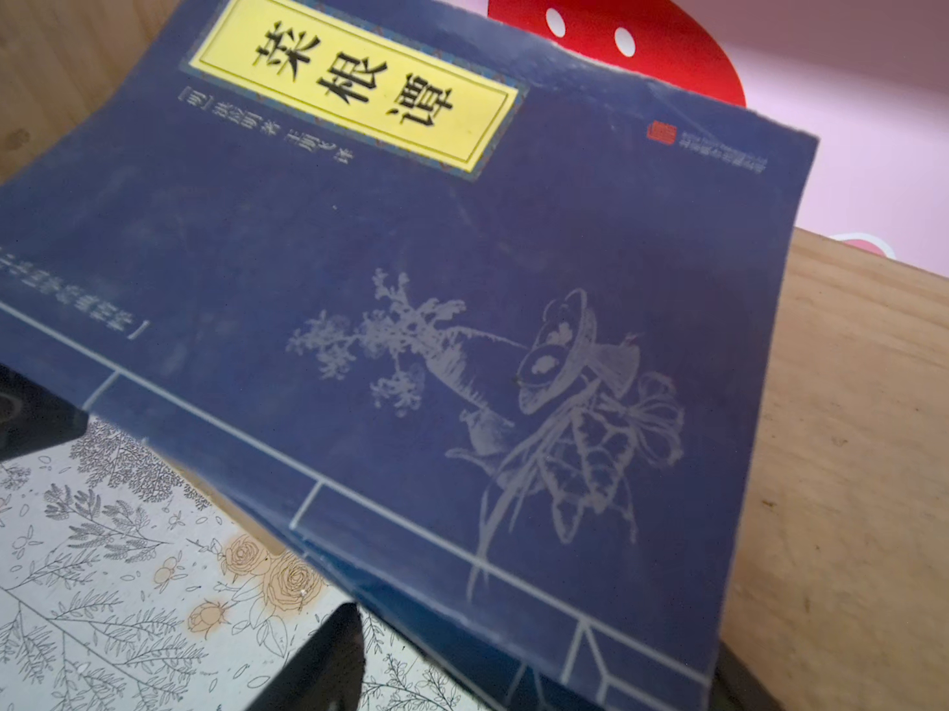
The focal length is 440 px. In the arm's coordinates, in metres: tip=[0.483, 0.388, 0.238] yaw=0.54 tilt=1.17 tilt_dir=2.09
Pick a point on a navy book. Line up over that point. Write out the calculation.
Navy book: pixel (395, 257)
Where the gripper would land: (514, 630)
Offset right in the picture ≈ -0.030 m
Offset up in the picture ≈ 0.061 m
Picture right, in the arm's axes = (cos(yaw), sin(yaw)) = (cos(0.54), sin(0.54)) = (0.858, 0.514)
Picture up, in the arm's axes = (-sin(yaw), cos(yaw)) = (-0.514, 0.858)
Move = offset right * picture right + offset up * picture up = -0.030 * (0.858, 0.514) + 0.061 * (-0.514, 0.858) = (-0.057, 0.037) m
Goal = tip + move = (0.483, 0.388) + (-0.057, 0.037) = (0.426, 0.425) m
Distance to move = sqrt((-0.057)^2 + 0.037^2) = 0.068 m
Lined up before the move (within 0.02 m)? 0.068 >= 0.02, so no
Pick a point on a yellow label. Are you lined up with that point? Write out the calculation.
Yellow label: pixel (282, 50)
Where the gripper would land: (514, 630)
Offset right in the picture ≈ -0.069 m
Offset up in the picture ≈ 0.117 m
Picture right, in the arm's axes = (cos(yaw), sin(yaw)) = (cos(0.54), sin(0.54)) = (0.858, 0.514)
Picture up, in the arm's axes = (-sin(yaw), cos(yaw)) = (-0.514, 0.858)
Move = offset right * picture right + offset up * picture up = -0.069 * (0.858, 0.514) + 0.117 * (-0.514, 0.858) = (-0.119, 0.065) m
Goal = tip + move = (0.483, 0.388) + (-0.119, 0.065) = (0.364, 0.453) m
Distance to move = sqrt((-0.119)^2 + 0.065^2) = 0.136 m
Lined up (within 0.02 m)? 0.136 >= 0.02, so no
